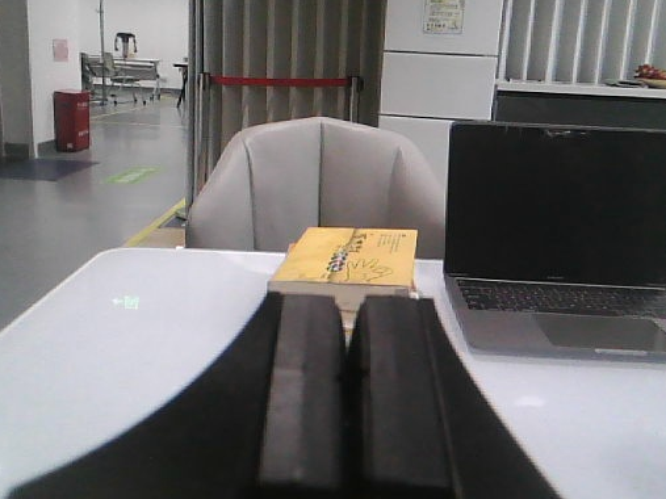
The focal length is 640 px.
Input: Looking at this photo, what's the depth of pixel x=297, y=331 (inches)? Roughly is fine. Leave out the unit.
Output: 4
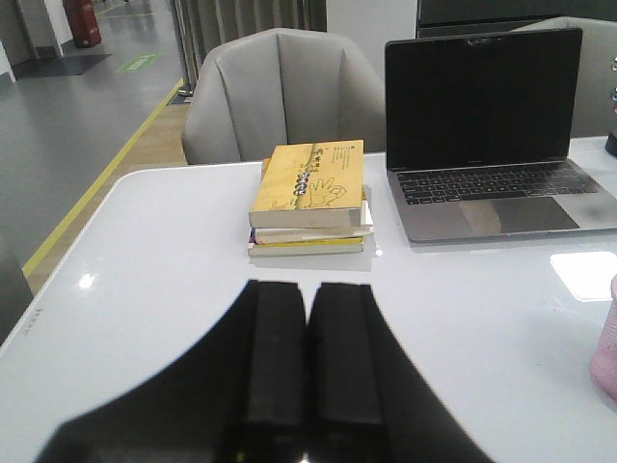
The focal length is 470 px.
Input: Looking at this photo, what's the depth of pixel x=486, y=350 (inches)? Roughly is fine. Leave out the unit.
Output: 19
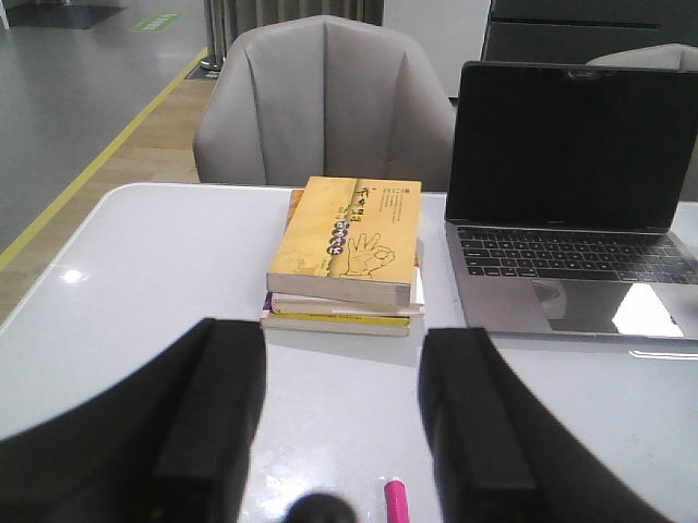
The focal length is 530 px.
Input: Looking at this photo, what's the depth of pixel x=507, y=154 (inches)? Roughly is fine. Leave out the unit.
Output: 27
